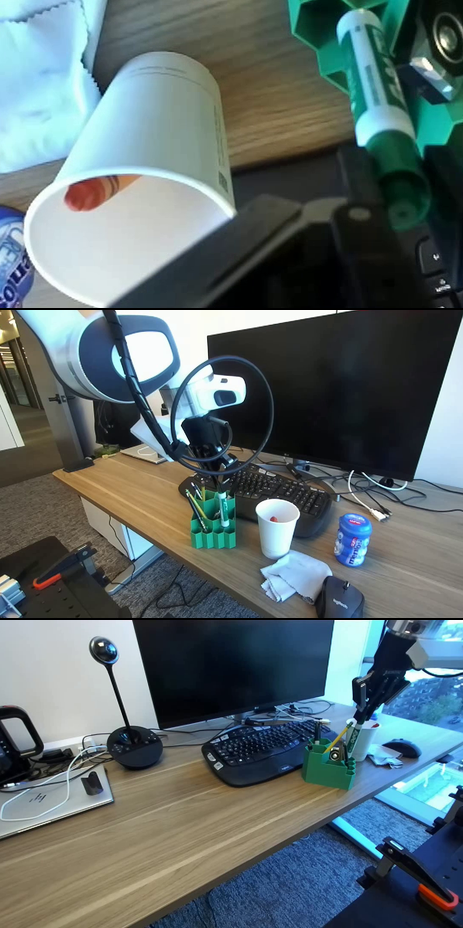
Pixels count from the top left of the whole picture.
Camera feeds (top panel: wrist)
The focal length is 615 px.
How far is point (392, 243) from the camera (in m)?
0.110
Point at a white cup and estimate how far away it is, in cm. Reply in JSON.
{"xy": [156, 118], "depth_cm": 25.4}
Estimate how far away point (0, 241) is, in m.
0.349
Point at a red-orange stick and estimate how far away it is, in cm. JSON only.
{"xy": [94, 192], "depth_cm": 22.6}
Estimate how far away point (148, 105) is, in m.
0.265
